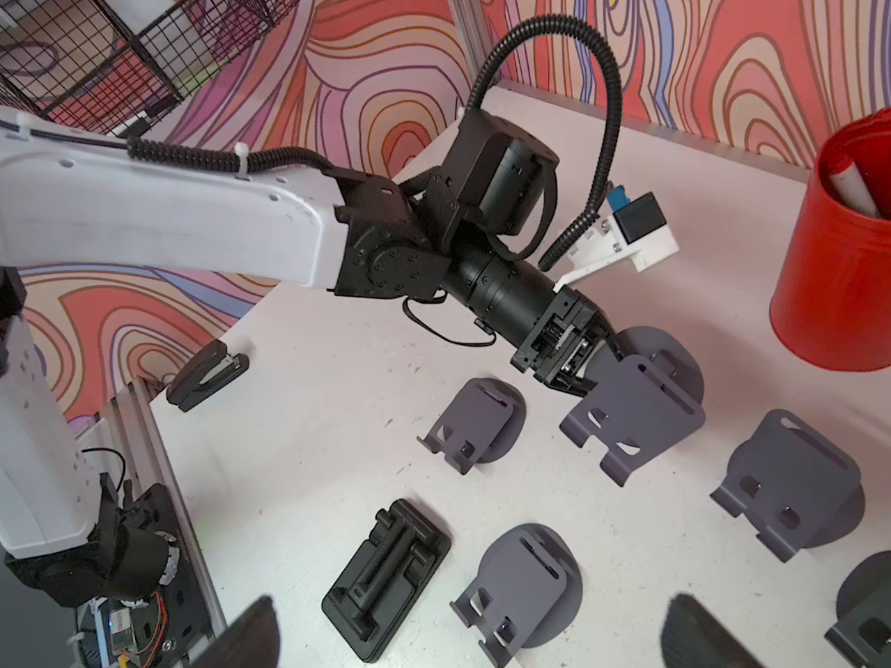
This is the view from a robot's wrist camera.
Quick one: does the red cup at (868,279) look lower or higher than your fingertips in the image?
The red cup at (868,279) is higher in the image.
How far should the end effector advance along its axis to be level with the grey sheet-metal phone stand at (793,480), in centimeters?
About 18.1 cm along the axis.
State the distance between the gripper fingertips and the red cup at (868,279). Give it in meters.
About 0.351 m straight-line.
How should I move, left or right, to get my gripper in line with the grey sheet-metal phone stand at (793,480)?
For the grey sheet-metal phone stand at (793,480), it's right.
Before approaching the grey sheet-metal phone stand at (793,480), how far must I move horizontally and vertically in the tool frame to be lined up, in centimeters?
To line the gripper up with the grey sheet-metal phone stand at (793,480) in its own frame, it should move 20.8 cm to the right and 11.8 cm down.
